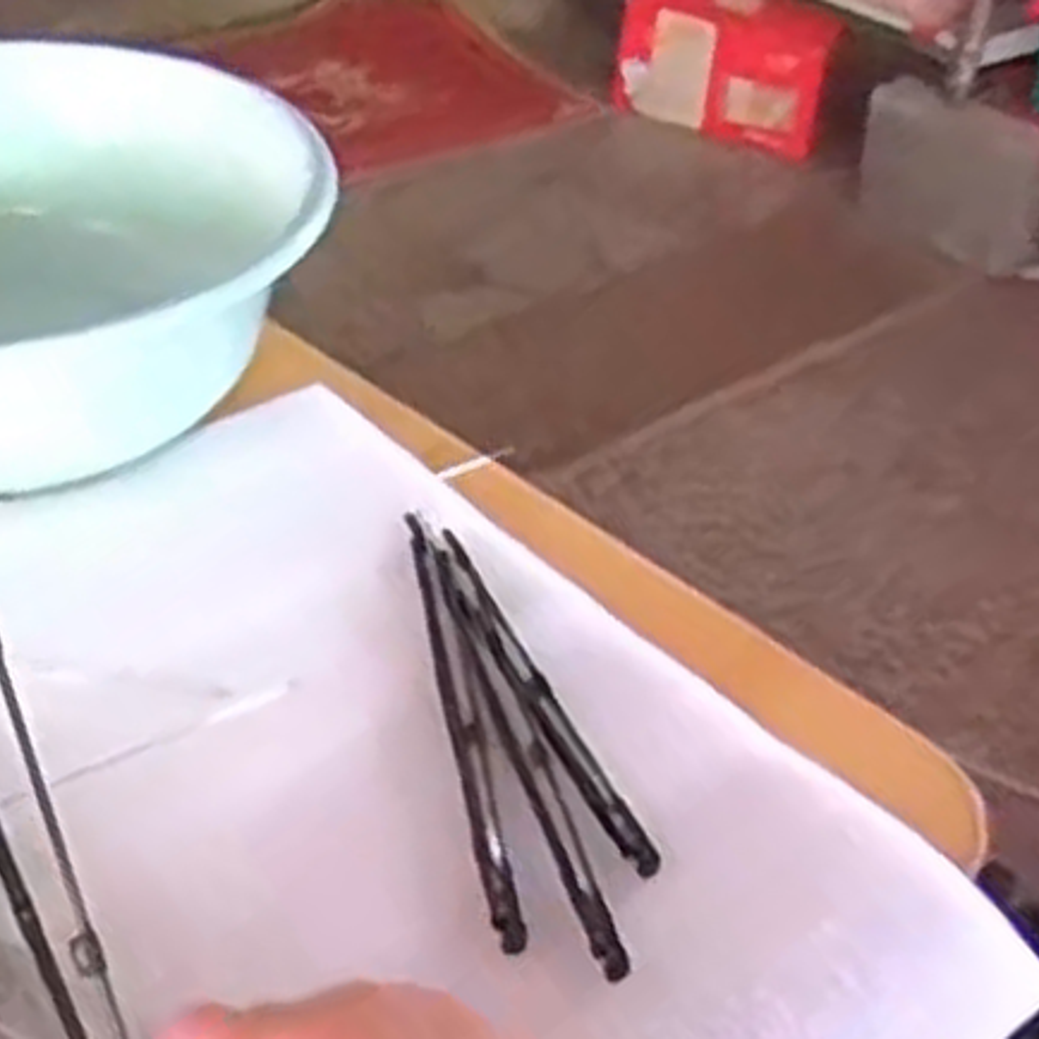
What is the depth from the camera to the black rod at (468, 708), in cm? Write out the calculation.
Edge pixels: (425, 525), (510, 955)
True size parallel to the image plane ≈ 14.8 cm
Size in the image = √((510 − 425)² + (955 − 525)²) = 438 px
Focal length ≈ 1640 px
Depth = focal length × true size ÷ size in the image = 1640 × 14.8 ÷ 438 = 55.4 cm
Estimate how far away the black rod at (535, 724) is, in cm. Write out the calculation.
Edge pixels: (417, 520), (527, 942)
True size parallel to the image plane ≈ 14.4 cm
Size in the image = √((527 − 417)² + (942 − 520)²) = 436 px
Depth = focal length × true size ÷ size in the image = 1640 × 14.4 ÷ 436 = 54.2 cm
